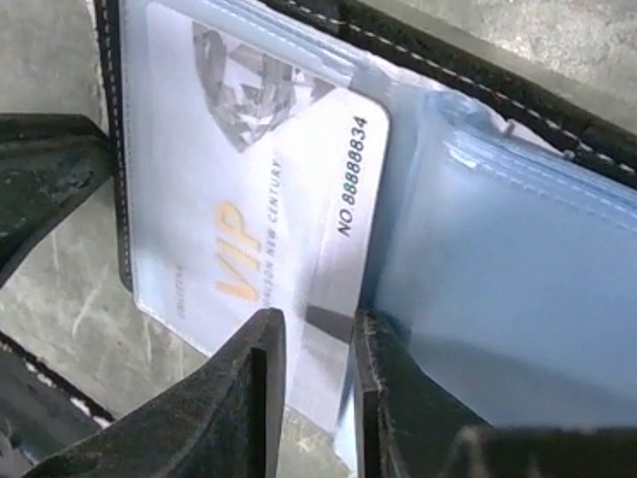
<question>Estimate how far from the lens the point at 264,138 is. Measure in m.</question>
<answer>Approx. 0.138 m.</answer>
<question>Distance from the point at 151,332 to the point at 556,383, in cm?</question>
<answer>Approx. 13.3 cm.</answer>
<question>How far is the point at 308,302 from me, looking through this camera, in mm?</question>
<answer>Approx. 153 mm.</answer>
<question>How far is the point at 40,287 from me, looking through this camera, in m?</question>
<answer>Approx. 0.257 m.</answer>
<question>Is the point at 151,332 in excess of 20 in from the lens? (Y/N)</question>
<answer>N.</answer>
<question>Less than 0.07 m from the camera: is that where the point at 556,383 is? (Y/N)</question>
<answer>N.</answer>
